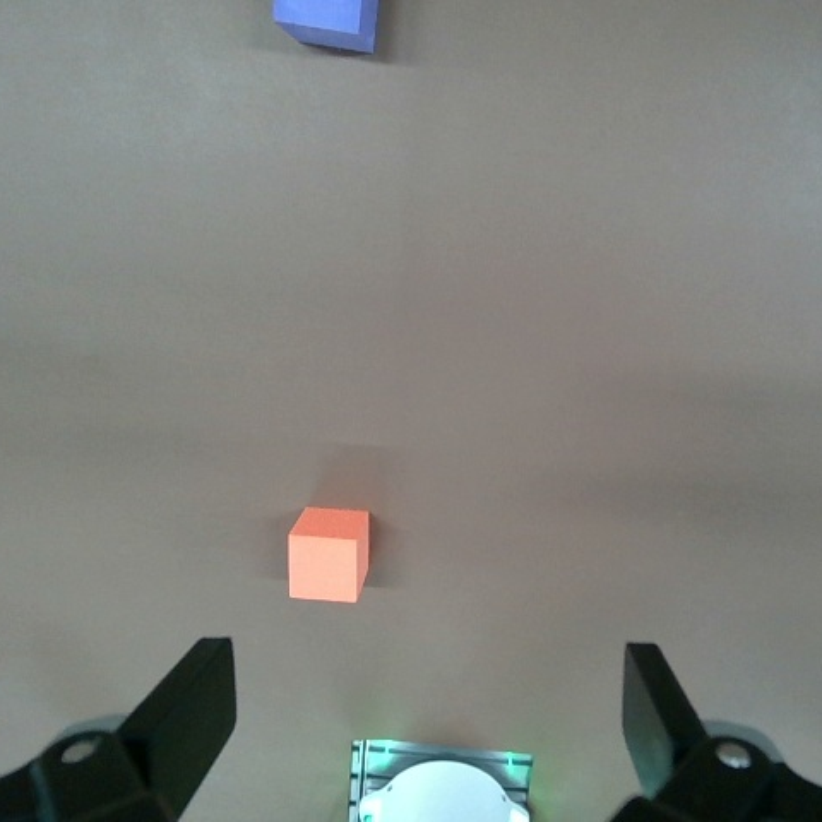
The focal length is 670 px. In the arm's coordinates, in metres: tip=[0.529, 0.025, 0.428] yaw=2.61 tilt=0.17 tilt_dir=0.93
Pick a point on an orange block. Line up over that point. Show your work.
Orange block: pixel (327, 538)
Spot straight below the gripper: (470, 343)
Error right in the image ≈ -0.125 m
Error up in the image ≈ -0.163 m
Image right, in the arm's axes = (cos(yaw), sin(yaw)) = (cos(2.61), sin(2.61)) = (-0.862, 0.507)
Image up, in the arm's axes = (-sin(yaw), cos(yaw)) = (-0.507, -0.862)
Move = error right × image right + error up × image up = -0.125 × (-0.862, 0.507) + (-0.163) × (-0.507, -0.862) = (0.190, 0.077) m
Goal = tip + move = (0.529, 0.025) + (0.190, 0.077) = (0.719, 0.102) m
Distance to move = √(0.190² + 0.077²) = 0.205 m
Lined up before the move (within 0.02 m)? 0.205 ≥ 0.02, so no
